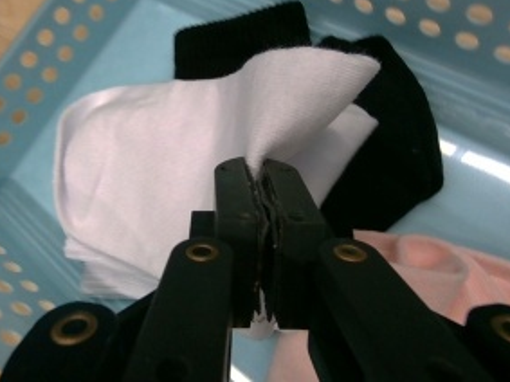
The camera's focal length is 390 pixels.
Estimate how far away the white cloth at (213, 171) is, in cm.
17.1
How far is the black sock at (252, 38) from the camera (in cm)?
19.5
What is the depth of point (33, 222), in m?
0.221
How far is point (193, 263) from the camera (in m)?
0.068
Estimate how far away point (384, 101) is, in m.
0.152
